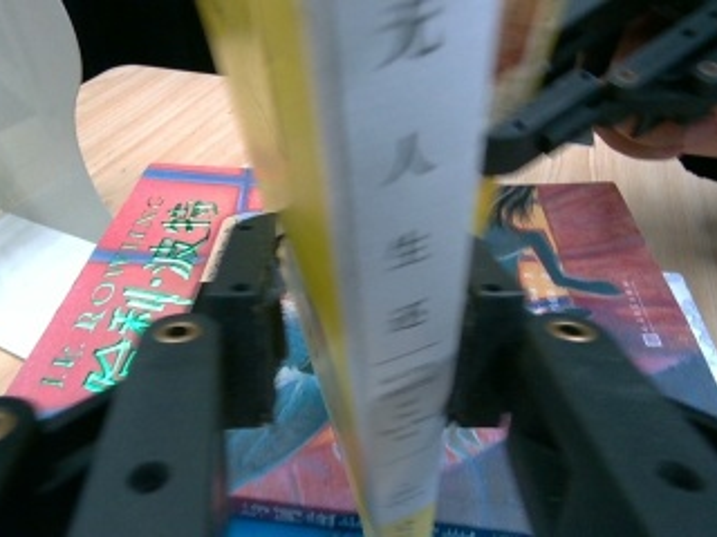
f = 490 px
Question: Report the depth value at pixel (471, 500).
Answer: 0.144 metres

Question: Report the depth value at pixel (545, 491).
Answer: 0.072 metres

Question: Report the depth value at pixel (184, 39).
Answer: 1.170 metres

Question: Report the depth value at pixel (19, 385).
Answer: 0.160 metres

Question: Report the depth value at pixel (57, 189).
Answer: 0.270 metres

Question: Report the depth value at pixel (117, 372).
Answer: 0.168 metres

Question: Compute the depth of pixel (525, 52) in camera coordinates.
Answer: 0.166 metres

